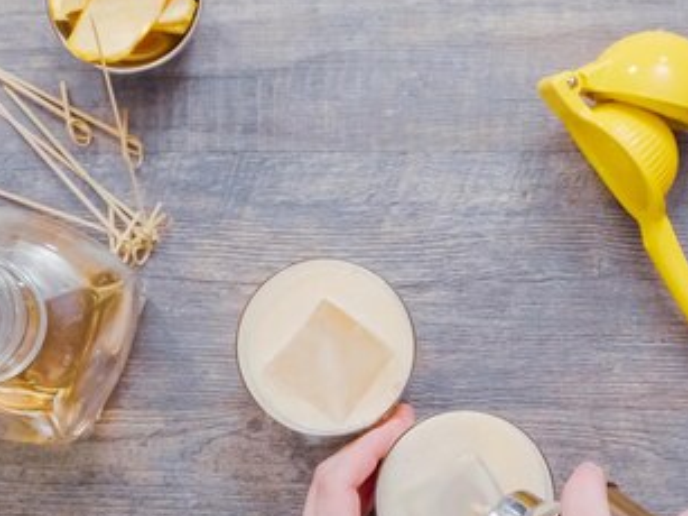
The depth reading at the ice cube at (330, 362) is 91.5cm.
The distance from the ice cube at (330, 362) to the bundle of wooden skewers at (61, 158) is 17.0cm.
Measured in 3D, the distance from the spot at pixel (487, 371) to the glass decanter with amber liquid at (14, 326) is 23.4cm.
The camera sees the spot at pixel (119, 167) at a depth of 96.1cm.
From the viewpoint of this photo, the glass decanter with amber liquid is 85.4cm away.
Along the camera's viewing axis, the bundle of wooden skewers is 95.8cm out.
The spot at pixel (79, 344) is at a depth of 89.7cm.
